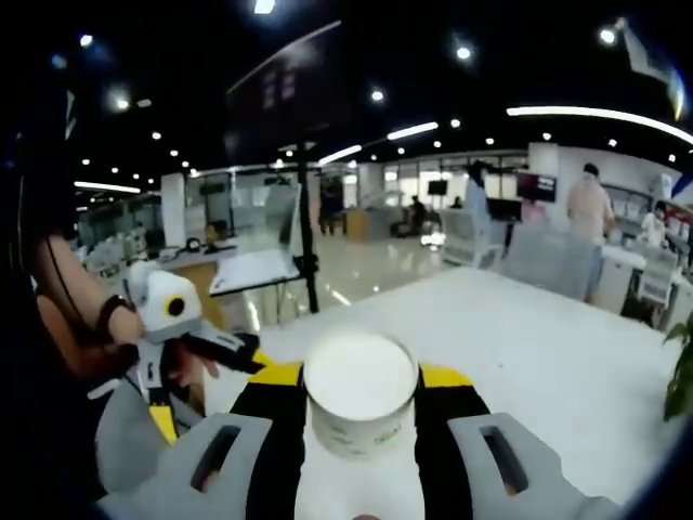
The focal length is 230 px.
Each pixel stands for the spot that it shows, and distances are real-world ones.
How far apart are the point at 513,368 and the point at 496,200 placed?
5.12 meters

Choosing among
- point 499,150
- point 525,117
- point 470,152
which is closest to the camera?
point 525,117

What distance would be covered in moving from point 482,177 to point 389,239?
3.23 meters

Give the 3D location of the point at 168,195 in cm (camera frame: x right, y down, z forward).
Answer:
(-514.1, -185.9, 443.9)

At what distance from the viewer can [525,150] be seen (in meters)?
3.62

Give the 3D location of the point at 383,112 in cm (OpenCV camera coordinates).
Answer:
(48.7, -288.9, 366.8)

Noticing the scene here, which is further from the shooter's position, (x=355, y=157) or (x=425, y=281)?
(x=355, y=157)

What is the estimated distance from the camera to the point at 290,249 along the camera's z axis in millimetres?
601

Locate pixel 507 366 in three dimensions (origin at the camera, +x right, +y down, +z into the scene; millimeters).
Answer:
(342, 235, 408)

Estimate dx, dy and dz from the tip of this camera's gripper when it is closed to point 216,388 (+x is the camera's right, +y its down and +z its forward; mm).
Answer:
(-315, 210, 242)

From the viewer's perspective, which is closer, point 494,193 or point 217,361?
point 217,361

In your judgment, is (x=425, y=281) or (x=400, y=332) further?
(x=425, y=281)

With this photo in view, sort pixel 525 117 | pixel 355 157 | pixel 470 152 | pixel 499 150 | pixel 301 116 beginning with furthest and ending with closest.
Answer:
pixel 355 157
pixel 470 152
pixel 499 150
pixel 525 117
pixel 301 116

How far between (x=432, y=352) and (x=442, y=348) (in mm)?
33

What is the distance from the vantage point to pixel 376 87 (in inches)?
110.05

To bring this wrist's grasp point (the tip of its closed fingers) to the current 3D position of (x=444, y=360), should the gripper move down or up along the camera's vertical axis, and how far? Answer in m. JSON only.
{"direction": "down", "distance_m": 0.165}

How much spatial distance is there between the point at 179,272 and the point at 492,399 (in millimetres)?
1960

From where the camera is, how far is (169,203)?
4.52m

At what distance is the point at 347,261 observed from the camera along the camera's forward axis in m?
3.89

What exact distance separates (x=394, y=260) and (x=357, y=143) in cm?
331.6

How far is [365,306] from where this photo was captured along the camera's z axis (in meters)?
0.76

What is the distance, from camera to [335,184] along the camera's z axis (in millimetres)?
5481

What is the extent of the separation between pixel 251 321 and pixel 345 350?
7.011 ft

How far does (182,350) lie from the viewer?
0.662 ft

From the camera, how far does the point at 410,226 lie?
5.37 metres

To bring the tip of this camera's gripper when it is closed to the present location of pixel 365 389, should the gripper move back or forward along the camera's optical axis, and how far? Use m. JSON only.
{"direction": "back", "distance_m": 0.042}

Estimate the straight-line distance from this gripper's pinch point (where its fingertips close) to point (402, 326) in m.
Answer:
0.52
